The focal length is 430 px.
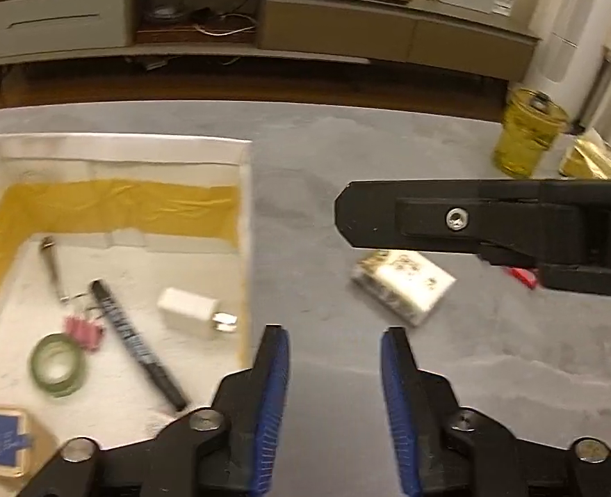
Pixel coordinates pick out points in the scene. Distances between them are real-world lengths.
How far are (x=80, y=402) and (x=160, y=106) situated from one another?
1.394ft

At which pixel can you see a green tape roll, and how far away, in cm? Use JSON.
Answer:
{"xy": [57, 367], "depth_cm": 27.4}

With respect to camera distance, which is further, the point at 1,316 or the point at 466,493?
the point at 1,316

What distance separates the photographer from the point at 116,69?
1600mm

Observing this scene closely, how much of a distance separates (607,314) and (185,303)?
43.9 centimetres

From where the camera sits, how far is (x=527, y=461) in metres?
0.069

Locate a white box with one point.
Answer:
(241, 243)

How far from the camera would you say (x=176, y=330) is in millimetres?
327

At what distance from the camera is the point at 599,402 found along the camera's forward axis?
313mm

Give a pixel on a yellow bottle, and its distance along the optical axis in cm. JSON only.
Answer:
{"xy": [532, 132], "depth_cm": 49.7}

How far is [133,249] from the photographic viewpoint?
37.6 centimetres

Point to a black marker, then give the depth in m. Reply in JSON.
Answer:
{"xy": [135, 344], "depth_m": 0.301}

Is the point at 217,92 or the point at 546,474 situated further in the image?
the point at 217,92

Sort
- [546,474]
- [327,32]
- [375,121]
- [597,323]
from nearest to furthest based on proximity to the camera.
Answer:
1. [546,474]
2. [597,323]
3. [375,121]
4. [327,32]

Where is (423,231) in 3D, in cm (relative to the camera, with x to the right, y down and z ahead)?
(3.0, -0.4, 10.6)

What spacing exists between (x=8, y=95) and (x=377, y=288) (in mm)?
1805

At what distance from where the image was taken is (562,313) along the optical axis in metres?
0.386

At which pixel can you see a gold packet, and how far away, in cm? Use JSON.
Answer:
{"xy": [601, 160], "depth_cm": 54.1}

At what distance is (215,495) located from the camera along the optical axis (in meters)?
0.071

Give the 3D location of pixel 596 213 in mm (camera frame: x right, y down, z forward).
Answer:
(49, -5, 60)

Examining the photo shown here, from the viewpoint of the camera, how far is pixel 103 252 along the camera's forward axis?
0.368 metres

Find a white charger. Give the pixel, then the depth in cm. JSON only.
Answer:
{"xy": [191, 311], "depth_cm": 30.6}

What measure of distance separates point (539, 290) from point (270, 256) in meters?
0.284
